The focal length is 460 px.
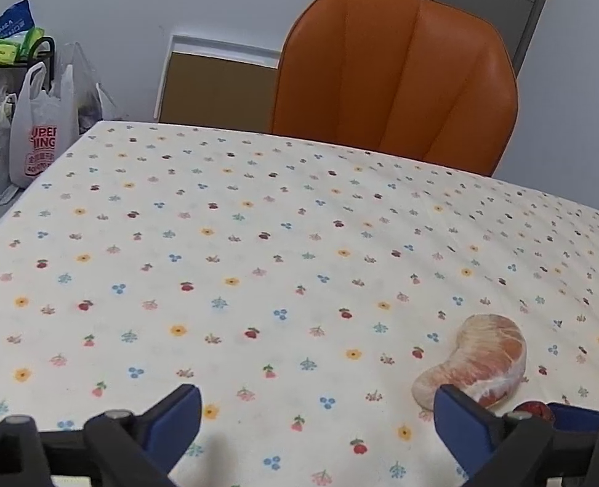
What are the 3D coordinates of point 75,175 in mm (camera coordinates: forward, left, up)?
(316, 170, 54)

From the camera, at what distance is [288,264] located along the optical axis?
11.04 inches

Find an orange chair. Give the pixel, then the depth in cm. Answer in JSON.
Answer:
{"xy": [397, 75], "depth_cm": 89.6}

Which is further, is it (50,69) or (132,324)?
(50,69)

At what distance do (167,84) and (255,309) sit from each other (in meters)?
1.568

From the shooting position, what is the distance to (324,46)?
0.821m

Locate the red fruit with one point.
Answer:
[532,409]

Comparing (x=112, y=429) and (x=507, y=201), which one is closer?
(x=112, y=429)

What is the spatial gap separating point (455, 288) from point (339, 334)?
0.101m

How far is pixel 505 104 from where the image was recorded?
81.0cm

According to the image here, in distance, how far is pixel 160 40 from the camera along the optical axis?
63.37 inches

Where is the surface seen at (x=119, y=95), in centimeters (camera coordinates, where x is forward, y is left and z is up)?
(171.1, 74.0, 61.7)

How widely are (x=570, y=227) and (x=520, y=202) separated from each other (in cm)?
6.4

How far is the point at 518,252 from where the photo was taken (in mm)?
356

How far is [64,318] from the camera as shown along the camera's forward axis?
0.684 feet

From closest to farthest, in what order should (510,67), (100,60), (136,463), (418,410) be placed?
(136,463), (418,410), (510,67), (100,60)

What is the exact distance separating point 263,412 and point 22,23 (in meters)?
1.902

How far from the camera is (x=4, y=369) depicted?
0.175 meters

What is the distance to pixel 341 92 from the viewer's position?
2.929ft
